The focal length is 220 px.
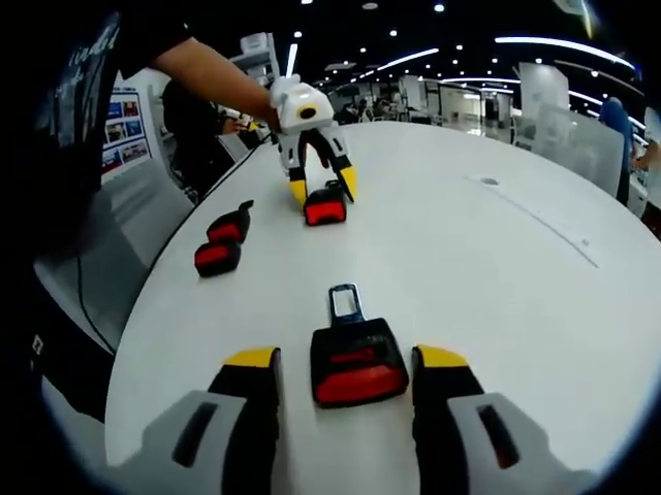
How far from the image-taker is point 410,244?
8.46 inches

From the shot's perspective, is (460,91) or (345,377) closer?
(345,377)

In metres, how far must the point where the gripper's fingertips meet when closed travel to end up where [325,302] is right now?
0.05

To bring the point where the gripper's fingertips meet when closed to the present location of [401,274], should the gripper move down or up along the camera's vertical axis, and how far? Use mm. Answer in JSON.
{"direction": "up", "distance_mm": 43}

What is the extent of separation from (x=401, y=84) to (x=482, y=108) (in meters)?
2.38

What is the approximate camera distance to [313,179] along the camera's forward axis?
434 millimetres

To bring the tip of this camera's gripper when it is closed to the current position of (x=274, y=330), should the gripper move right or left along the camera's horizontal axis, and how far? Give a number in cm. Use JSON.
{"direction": "left", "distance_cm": 5.3}

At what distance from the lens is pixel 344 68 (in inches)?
177.79

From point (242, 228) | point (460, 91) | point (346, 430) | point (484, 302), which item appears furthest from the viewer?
point (460, 91)

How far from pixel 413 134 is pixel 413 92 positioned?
5733 millimetres

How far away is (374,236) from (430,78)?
674.8cm

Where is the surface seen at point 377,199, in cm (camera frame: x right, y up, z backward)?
(5.7, 7.9, -31.0)

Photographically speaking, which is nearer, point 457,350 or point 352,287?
point 457,350

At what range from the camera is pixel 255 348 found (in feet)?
0.47

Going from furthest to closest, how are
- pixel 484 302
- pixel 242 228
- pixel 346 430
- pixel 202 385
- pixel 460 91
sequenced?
pixel 460 91, pixel 242 228, pixel 484 302, pixel 202 385, pixel 346 430

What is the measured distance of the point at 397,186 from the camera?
344 mm

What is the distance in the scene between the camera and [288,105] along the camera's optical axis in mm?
232

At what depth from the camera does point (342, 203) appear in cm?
24.7

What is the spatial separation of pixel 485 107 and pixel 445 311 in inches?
264.73

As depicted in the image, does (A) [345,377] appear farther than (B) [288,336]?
No

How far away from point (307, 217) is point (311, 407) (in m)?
0.20

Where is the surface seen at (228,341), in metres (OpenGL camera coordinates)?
(-0.088, -0.071, -0.149)

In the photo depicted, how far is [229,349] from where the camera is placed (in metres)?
0.14

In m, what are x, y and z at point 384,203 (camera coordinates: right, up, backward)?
(0.065, 0.070, -0.298)

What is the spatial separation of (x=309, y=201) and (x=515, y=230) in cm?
26.3

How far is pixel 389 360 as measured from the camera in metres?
0.10

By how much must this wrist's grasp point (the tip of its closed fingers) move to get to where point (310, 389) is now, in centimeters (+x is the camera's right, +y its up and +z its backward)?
(-2.1, -2.3, 1.0)
